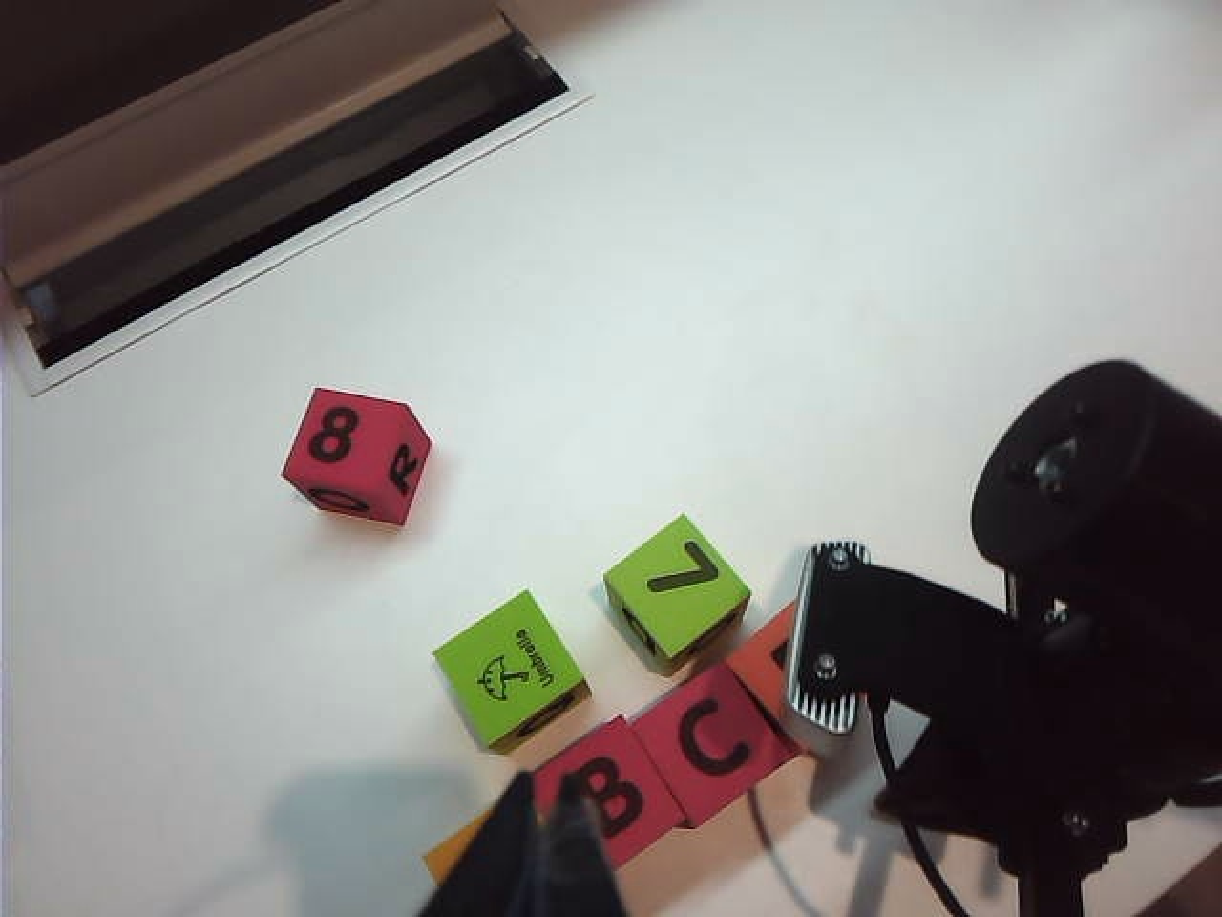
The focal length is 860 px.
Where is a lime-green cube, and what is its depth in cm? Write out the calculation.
Pixel: (510, 669)
Opposite edges: (478, 622), (543, 725)
Size in the image = sqrt((543 - 478)^2 + (725 - 622)^2) = 122 px
Physical size ≈ 5.7 cm
Depth = focal length * physical size / size in the image = 860 * 5.7 / 122 = 40.2 cm
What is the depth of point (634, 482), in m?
0.478
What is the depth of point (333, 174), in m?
0.574
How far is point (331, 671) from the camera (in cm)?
44.6
